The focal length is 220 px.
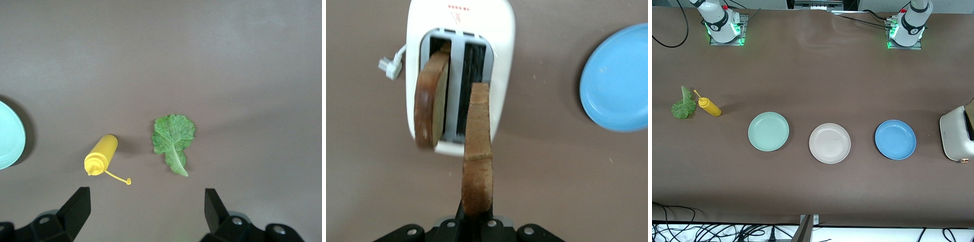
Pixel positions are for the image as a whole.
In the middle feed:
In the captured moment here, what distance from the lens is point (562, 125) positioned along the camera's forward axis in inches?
18.33

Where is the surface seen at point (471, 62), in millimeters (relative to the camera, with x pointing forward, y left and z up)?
(272, 19, 72)

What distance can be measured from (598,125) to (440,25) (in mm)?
376

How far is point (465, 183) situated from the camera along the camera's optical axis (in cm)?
12.2

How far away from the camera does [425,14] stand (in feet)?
0.791

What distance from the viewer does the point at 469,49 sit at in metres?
0.265

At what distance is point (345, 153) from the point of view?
0.535 m

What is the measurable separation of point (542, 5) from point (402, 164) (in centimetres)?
45.6

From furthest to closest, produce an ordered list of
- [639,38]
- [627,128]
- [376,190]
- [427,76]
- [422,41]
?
[376,190]
[627,128]
[639,38]
[422,41]
[427,76]

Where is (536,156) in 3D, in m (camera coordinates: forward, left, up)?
(0.504, -0.113, -0.082)

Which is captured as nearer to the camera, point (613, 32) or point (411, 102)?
point (411, 102)

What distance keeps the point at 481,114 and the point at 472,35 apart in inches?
5.16

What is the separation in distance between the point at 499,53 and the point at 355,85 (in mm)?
347

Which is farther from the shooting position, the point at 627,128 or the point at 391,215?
the point at 391,215

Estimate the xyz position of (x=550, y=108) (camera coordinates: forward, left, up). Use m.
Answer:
(0.452, -0.131, 0.025)

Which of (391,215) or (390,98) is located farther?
(391,215)

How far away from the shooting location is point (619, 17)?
1.221ft

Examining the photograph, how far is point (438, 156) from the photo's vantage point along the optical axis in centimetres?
52.2

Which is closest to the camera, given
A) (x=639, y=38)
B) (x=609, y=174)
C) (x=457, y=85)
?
(x=457, y=85)

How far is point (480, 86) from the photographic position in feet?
0.645

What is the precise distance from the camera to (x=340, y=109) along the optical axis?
483mm

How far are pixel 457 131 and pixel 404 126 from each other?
22.9 cm

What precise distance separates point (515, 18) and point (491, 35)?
0.168 meters
